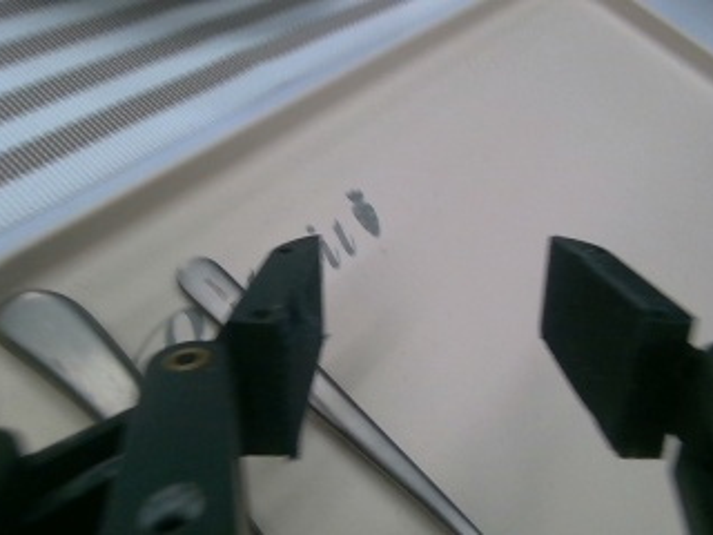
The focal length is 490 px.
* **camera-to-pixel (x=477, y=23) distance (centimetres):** 25.2
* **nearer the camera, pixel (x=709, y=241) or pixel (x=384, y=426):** pixel (x=384, y=426)
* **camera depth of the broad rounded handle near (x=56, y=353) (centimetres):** 12.4
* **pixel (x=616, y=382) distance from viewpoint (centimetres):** 7.9
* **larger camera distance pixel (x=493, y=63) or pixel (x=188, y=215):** pixel (x=493, y=63)
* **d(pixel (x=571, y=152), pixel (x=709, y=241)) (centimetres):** 7.5
